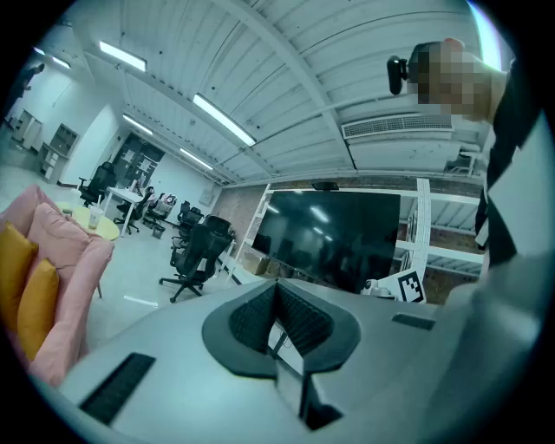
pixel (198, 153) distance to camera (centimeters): 369
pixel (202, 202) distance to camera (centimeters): 495
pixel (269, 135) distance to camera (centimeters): 220
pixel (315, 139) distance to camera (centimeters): 194
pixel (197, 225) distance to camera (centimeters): 124
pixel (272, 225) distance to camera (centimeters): 131
